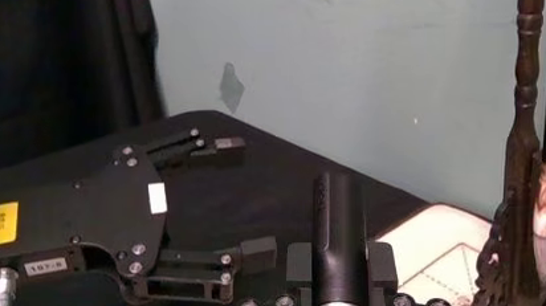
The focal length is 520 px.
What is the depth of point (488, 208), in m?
0.442
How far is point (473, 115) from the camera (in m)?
0.432
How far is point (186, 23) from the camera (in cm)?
75.8
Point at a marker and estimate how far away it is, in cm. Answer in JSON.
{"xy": [338, 215], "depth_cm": 16.5}
